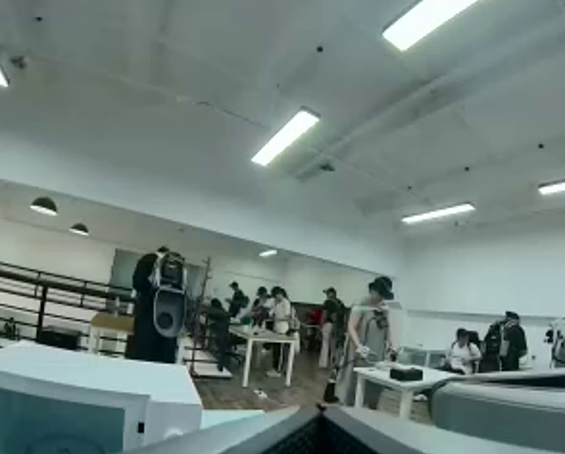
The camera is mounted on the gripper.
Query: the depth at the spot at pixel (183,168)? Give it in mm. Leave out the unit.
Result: 4139
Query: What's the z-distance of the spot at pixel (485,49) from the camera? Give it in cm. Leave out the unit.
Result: 201.0
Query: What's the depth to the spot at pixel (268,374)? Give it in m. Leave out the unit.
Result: 4.223
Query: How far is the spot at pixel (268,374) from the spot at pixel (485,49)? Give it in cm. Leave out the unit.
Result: 494.0
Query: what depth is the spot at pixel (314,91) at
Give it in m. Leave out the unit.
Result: 3.198
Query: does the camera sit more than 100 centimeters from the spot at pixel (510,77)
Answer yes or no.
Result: Yes
